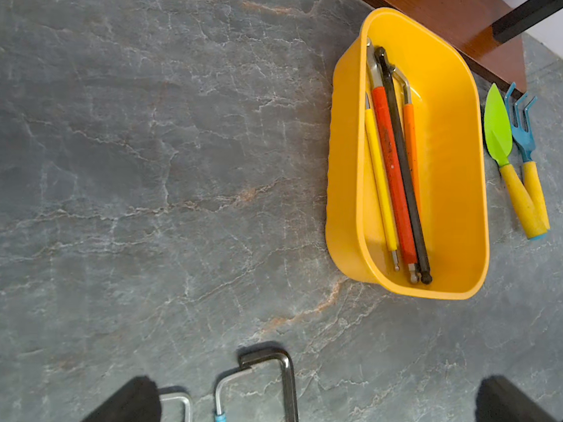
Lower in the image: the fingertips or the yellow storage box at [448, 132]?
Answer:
the fingertips
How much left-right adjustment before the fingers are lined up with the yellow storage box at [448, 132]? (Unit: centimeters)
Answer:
right by 15.3 cm
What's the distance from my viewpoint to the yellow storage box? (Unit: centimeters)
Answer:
37.4 cm
